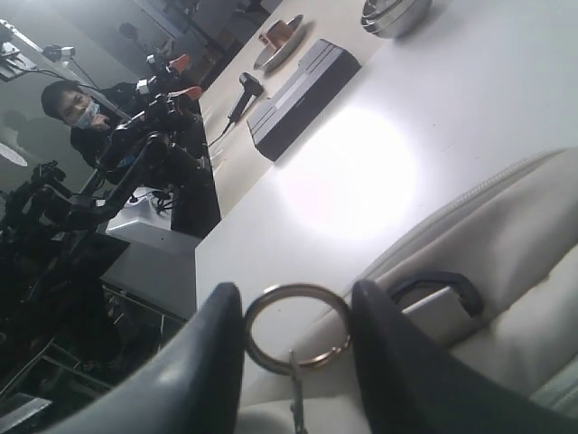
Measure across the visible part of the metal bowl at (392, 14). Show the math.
Real size ≈ 11.4 cm
Edge pixels: (360, 19), (420, 19)
Apparent size = 420 − 360 = 60 px
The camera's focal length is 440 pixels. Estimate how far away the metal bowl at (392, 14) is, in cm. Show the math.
Depth = focal length × real size ÷ apparent size = 440 × 11.4 ÷ 60 = 83.6 cm
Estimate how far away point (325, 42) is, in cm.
104.5
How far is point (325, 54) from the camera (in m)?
0.99
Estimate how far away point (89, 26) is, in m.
3.40
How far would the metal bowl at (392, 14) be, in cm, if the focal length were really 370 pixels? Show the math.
Depth = focal length × real size ÷ apparent size = 370 × 11.4 ÷ 60 = 70.3 cm
